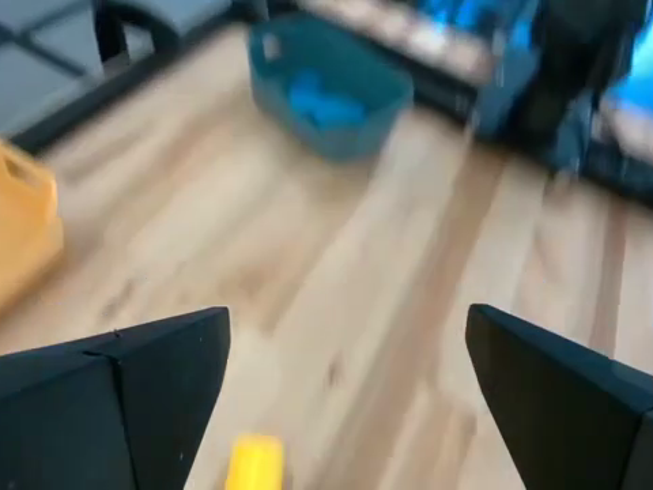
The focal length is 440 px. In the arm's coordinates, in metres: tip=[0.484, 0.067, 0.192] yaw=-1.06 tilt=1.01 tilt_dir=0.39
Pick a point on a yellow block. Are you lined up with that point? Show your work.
Yellow block: pixel (256, 464)
Spot straight below the gripper: (274, 465)
Gap right in the picture ≈ -0.010 m
Gap up in the picture ≈ 0.000 m
Picture right, in the arm's axes = (cos(yaw), sin(yaw)) = (cos(-1.06), sin(-1.06)) = (0.489, -0.872)
Picture up, in the arm's axes = (-sin(yaw), cos(yaw)) = (0.872, 0.489)
Move = gap right × picture right + gap up × picture up = -0.010 × (0.489, -0.872) + 0.000 × (0.872, 0.489) = (-0.005, 0.009) m
New position = tip + move = (0.484, 0.067) + (-0.005, 0.009) = (0.479, 0.076) m
Distance to move = √((-0.005)² + 0.009²) = 0.010 m
Lined up (within 0.02 m)? 0.010 < 0.02, so yes
